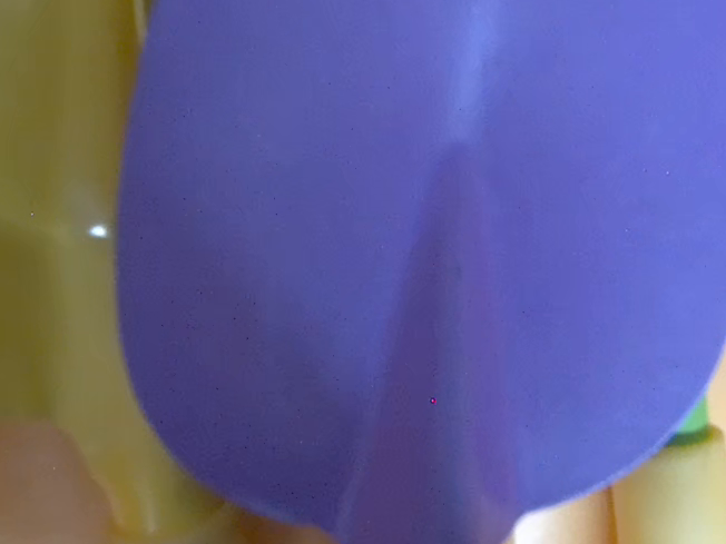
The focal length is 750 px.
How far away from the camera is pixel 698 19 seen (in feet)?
0.230

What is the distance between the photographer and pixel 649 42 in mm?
71

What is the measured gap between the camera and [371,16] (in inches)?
2.70

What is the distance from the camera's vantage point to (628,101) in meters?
0.071

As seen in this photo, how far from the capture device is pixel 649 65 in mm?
71

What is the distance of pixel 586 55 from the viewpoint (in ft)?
0.231

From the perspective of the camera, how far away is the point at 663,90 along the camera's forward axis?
71mm

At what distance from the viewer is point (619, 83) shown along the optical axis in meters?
0.071
